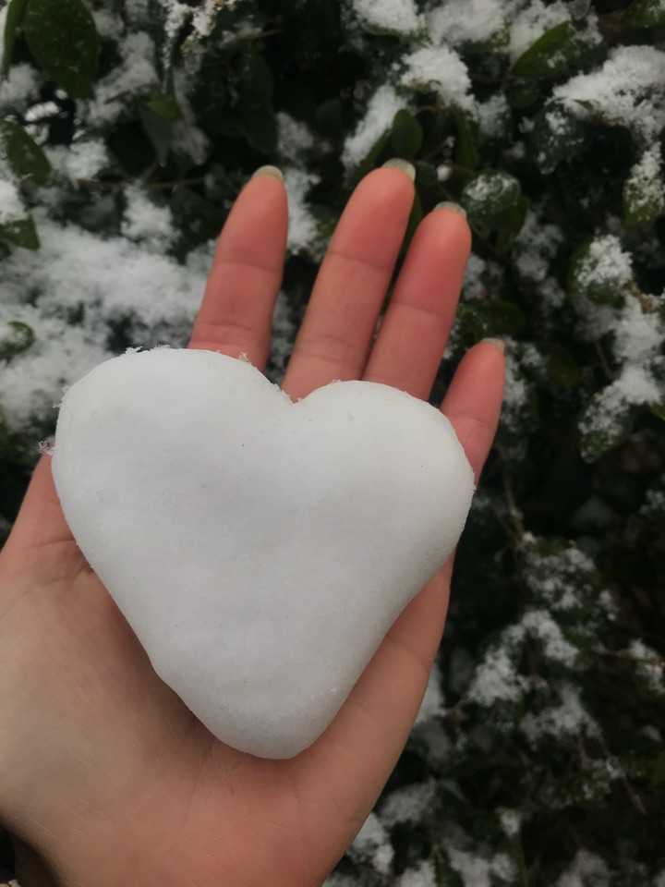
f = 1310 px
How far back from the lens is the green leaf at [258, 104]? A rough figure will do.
37 centimeters.
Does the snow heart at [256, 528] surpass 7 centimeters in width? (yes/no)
Yes.
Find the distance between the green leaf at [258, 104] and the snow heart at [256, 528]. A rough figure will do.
12 centimeters.
